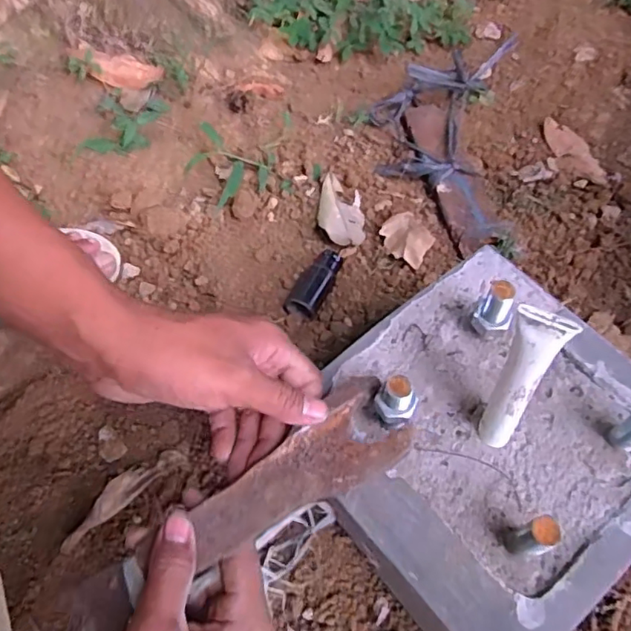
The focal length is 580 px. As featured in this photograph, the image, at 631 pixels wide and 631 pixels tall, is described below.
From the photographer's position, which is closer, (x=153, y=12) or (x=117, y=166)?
(x=117, y=166)

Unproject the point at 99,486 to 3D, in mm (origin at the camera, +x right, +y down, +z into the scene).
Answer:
(-179, 141, 482)

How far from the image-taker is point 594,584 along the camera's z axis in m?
0.322

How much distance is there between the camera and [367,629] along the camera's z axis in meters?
0.406

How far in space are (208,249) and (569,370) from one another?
1.189 feet

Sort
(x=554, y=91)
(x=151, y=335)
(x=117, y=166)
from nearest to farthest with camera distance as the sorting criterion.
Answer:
(x=151, y=335)
(x=117, y=166)
(x=554, y=91)

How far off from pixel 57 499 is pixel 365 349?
0.281 meters

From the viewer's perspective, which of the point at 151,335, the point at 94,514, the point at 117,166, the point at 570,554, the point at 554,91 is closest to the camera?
the point at 151,335

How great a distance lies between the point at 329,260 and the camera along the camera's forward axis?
1.878ft

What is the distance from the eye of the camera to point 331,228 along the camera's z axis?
1.990 feet

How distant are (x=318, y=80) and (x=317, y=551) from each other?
613 millimetres

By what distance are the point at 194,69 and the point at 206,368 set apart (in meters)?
0.560

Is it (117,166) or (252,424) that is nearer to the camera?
(252,424)

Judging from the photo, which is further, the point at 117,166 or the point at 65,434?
the point at 117,166

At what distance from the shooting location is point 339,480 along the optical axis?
331 millimetres

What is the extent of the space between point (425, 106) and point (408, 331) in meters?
0.419

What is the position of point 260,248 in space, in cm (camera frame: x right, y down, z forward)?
(-5.8, -7.0, 60.8)

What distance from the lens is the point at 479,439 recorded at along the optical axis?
36.7 cm

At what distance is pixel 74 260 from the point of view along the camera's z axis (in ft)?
0.993

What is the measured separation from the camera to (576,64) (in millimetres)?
739

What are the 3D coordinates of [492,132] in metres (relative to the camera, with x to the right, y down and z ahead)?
(0.223, -0.230, 0.733)

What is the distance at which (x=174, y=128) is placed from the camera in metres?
0.703

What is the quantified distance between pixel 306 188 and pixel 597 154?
1.111ft
